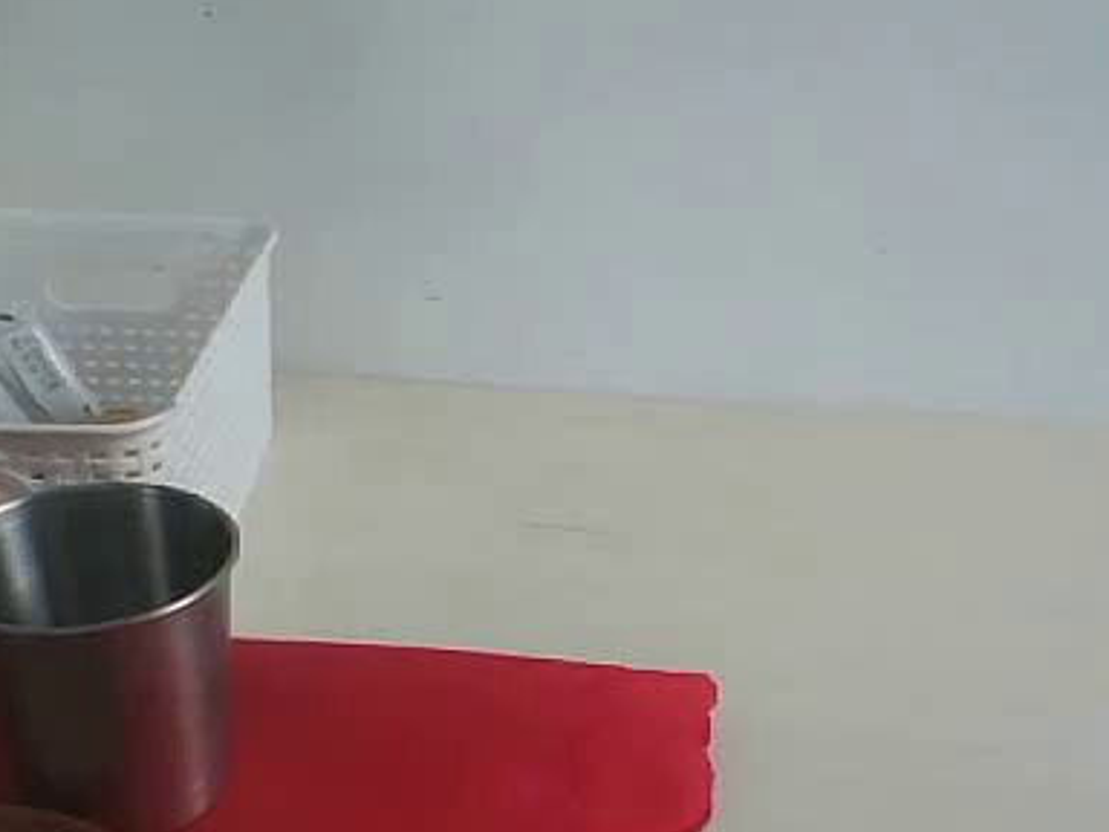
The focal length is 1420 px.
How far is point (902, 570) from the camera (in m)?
0.567
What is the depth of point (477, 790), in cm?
41.9
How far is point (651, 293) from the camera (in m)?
0.674
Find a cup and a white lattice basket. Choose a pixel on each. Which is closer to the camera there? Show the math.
Cup: pixel (85, 593), depth ≈ 41.7 cm
White lattice basket: pixel (154, 304), depth ≈ 62.6 cm
Comparison: 41.7 < 62.6
Closer to the camera: cup
